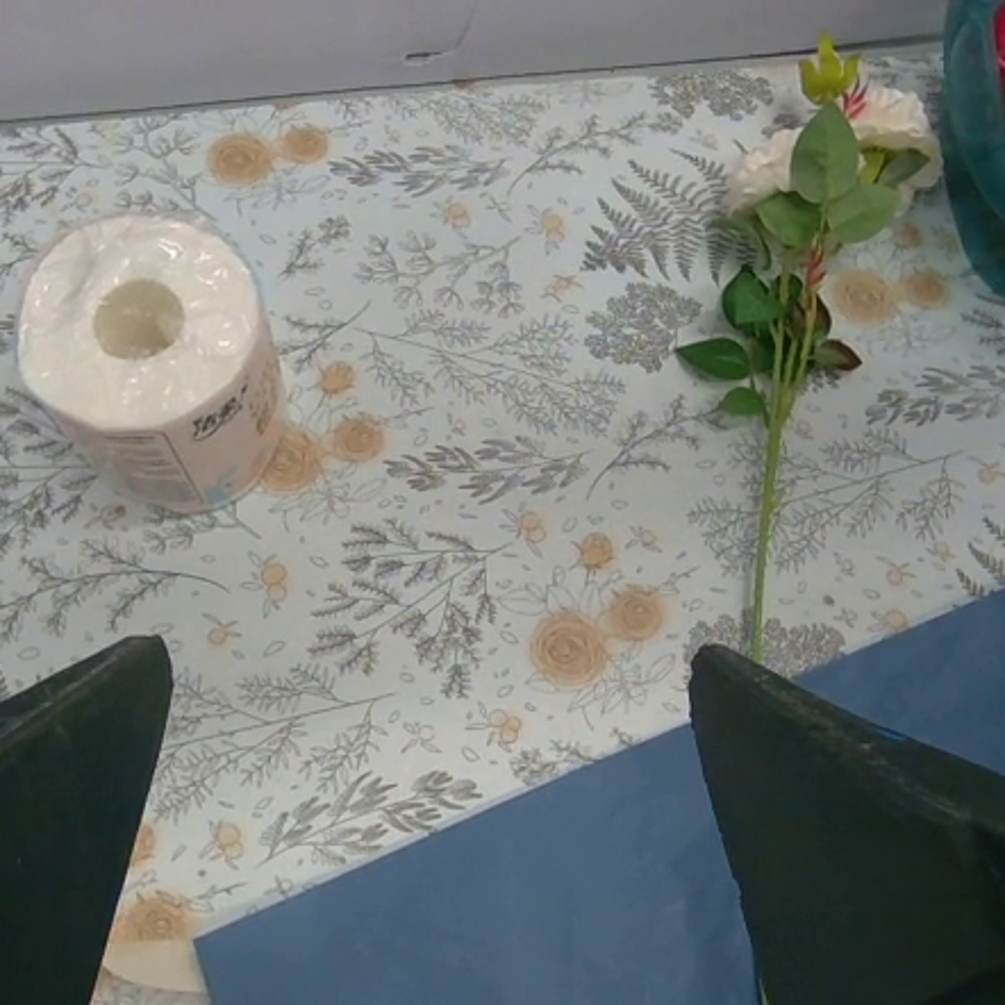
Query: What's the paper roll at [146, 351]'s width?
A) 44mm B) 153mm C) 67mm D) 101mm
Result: D
